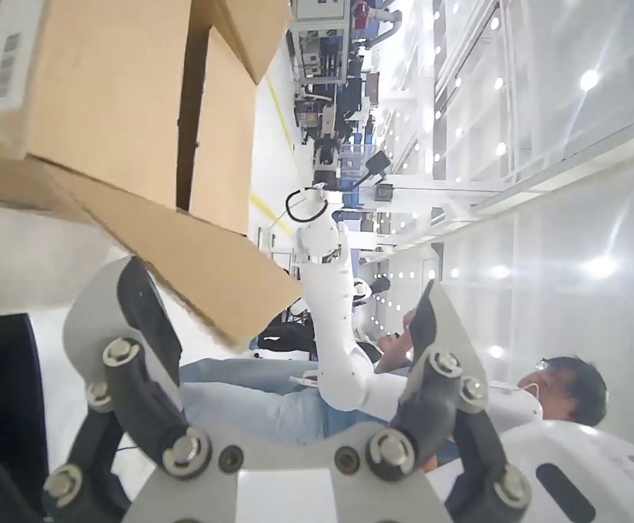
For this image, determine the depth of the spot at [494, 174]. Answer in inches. 209.1in.
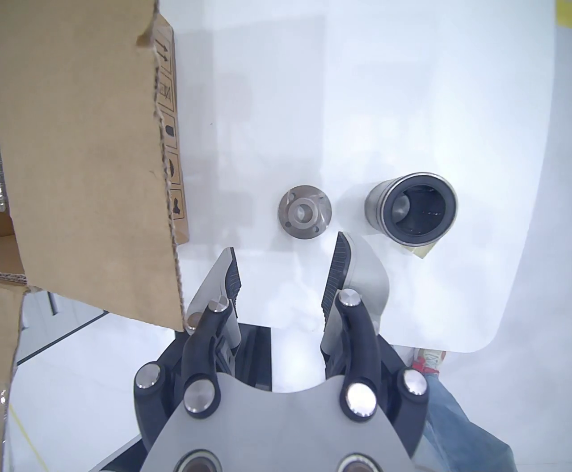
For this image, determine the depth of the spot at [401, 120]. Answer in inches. 7.9in.
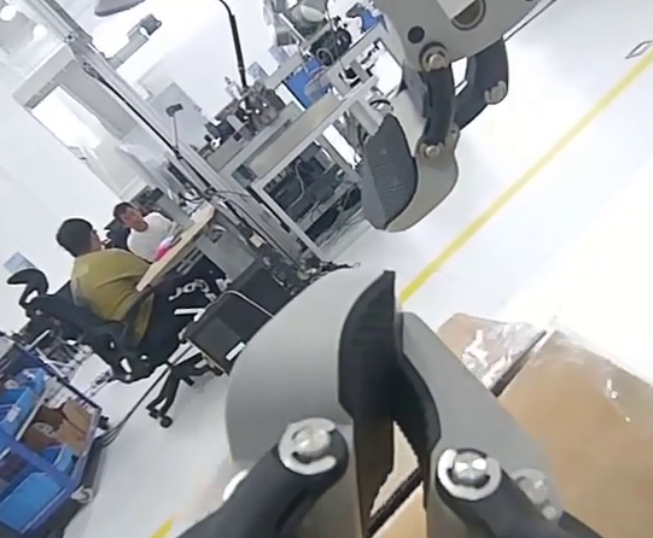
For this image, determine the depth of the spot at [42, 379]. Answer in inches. 162.0in.
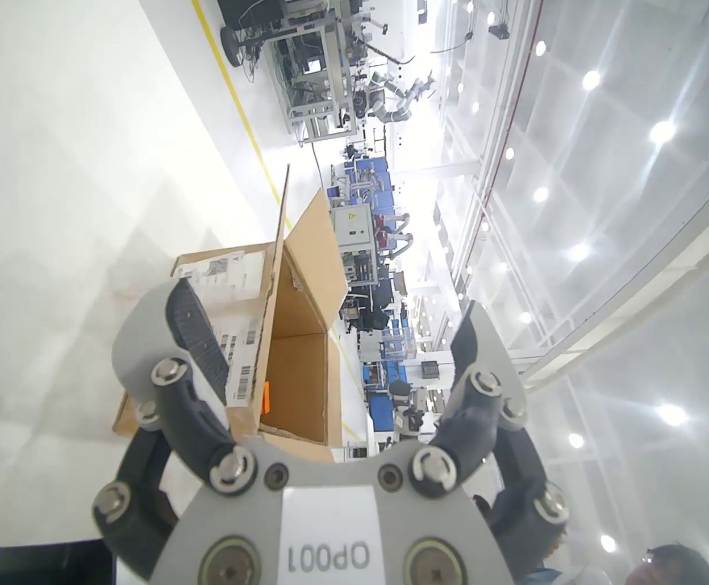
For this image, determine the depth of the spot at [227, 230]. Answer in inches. 20.8in.
